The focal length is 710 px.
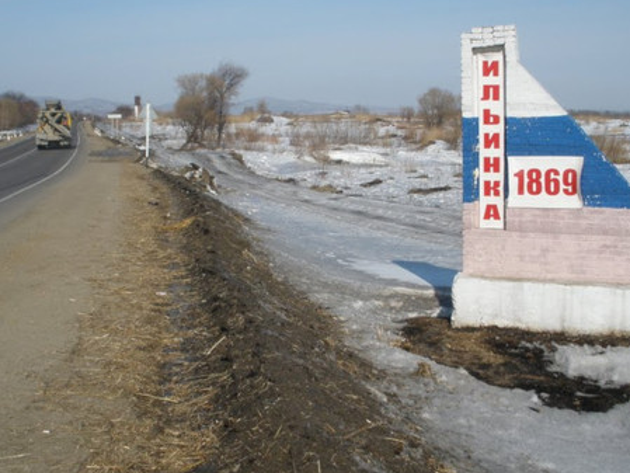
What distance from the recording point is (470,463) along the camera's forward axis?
4.57 metres

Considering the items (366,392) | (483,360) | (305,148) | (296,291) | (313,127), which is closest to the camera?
(366,392)

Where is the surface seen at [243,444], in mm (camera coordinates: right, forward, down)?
(-421, 4218, 1223)

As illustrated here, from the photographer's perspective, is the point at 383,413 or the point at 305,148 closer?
the point at 383,413

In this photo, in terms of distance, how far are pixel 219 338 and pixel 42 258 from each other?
4.94 m

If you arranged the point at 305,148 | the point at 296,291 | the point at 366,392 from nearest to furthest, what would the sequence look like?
1. the point at 366,392
2. the point at 296,291
3. the point at 305,148

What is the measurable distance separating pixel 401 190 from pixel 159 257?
14703 millimetres

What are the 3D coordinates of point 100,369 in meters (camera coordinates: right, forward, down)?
(-1.70, 5.68, 1.06)

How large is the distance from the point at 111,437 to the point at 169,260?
19.0 ft

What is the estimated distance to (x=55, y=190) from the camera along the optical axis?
21.4 metres

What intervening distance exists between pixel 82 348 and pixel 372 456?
3.09m

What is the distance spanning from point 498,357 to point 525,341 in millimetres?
515

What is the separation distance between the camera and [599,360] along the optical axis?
21.7ft

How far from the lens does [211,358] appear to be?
5893mm

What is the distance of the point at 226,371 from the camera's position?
18.1 feet

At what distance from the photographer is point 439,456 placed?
4.58 meters

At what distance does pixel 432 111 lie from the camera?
2568 inches

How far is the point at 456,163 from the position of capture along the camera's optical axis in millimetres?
34537

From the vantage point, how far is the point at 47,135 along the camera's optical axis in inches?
1938

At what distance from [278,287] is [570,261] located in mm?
3649

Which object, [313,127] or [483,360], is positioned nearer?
[483,360]

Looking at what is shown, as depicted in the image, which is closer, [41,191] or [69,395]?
[69,395]

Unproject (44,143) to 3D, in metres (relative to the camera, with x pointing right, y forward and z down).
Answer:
(-18.76, 49.43, -6.42)
